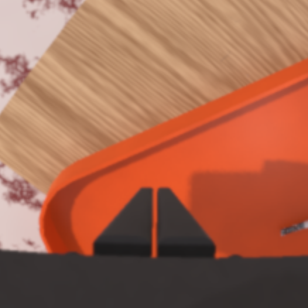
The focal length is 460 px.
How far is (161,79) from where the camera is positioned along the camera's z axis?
0.225 m

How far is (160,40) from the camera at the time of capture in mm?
217

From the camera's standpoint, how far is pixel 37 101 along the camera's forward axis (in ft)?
0.748

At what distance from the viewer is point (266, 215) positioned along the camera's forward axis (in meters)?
0.250

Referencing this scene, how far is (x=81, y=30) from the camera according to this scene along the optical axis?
215 mm
